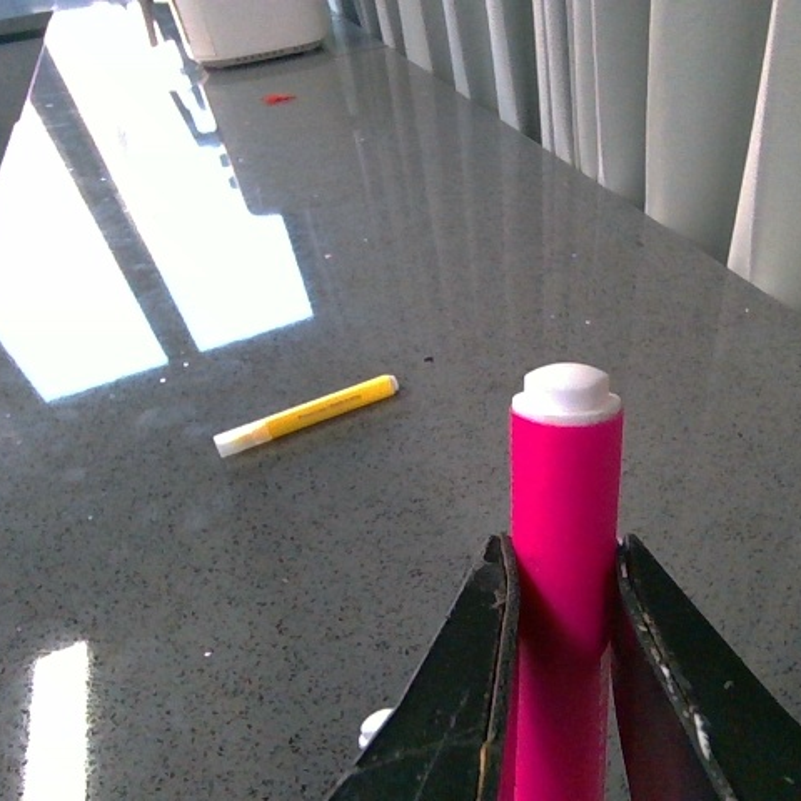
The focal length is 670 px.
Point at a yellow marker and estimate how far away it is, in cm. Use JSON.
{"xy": [242, 438], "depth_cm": 46.0}
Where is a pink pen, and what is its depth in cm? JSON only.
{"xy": [564, 409], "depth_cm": 8.6}
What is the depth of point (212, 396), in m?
0.517
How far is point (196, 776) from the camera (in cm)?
30.2
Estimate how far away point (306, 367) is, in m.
0.536
